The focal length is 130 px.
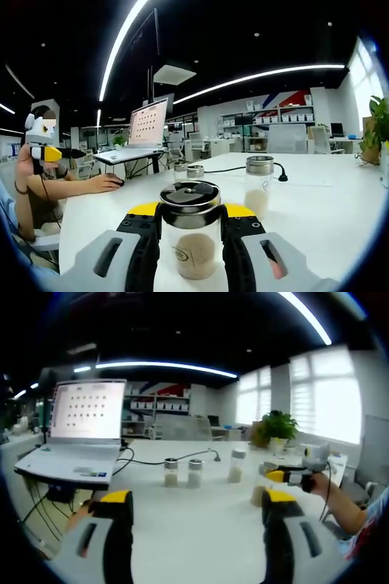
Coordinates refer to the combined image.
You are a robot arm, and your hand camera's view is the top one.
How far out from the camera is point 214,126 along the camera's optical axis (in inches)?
223.08

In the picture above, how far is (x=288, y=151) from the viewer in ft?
3.556

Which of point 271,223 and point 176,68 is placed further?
point 176,68

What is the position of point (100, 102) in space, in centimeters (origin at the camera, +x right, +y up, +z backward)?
(-360.9, 165.0, -379.7)

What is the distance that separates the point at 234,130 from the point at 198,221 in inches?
204.98

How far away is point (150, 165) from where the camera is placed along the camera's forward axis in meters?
0.780

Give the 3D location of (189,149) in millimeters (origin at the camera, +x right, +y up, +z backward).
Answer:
(-157, -118, -4158)

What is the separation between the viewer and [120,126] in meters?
4.682

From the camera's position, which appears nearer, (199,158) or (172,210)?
(172,210)

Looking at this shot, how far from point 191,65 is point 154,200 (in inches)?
130.27

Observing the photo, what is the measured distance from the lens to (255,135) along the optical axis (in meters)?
4.832

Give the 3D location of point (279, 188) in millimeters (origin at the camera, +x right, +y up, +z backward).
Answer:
(261, -130, -322)

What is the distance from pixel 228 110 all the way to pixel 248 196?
5522mm

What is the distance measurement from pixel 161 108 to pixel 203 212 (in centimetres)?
59.1

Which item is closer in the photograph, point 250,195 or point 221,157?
point 250,195

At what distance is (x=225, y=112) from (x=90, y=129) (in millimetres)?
5925

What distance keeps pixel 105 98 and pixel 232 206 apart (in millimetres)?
5056

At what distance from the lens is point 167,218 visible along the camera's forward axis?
0.304 feet

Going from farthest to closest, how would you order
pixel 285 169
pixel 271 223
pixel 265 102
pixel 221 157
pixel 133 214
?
pixel 265 102
pixel 221 157
pixel 285 169
pixel 271 223
pixel 133 214

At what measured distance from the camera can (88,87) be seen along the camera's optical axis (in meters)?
2.613

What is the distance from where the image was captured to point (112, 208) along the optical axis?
0.871 ft

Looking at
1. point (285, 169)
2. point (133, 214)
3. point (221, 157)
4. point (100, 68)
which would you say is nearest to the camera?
point (133, 214)

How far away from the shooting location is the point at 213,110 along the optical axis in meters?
5.657
